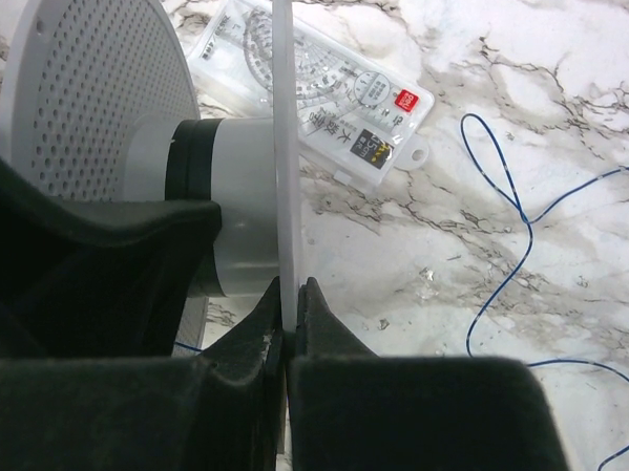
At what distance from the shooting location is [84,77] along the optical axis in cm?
12.2

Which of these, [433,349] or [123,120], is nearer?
[123,120]

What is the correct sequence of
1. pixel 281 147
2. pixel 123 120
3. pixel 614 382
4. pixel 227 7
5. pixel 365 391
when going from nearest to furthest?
pixel 365 391 < pixel 281 147 < pixel 123 120 < pixel 614 382 < pixel 227 7

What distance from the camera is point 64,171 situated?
11.6 centimetres

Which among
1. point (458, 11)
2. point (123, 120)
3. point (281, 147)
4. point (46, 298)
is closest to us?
point (46, 298)

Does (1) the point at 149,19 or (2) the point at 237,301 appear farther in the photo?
(2) the point at 237,301

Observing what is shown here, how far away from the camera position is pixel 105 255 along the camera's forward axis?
87 millimetres

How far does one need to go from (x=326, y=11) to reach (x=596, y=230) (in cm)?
24.0

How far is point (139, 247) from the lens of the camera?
3.92 inches

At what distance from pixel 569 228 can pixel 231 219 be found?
229 millimetres

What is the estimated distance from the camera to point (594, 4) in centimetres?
27.0

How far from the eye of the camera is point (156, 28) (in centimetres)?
15.9

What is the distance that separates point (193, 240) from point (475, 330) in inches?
8.34

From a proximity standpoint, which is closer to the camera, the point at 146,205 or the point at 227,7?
the point at 146,205

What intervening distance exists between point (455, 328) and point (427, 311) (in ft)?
0.070

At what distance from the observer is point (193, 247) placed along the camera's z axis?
0.430 feet

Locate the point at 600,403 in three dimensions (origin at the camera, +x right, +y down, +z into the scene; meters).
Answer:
(0.182, 0.107, 0.258)

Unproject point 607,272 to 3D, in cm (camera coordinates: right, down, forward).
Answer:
(18.9, 2.4, 26.1)

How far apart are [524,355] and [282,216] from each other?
0.774 feet

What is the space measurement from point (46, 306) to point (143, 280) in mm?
31

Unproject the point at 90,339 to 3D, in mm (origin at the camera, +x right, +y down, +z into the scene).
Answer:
(-50, 23, 91)

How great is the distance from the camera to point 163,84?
169 mm

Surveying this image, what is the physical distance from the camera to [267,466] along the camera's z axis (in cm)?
7.2
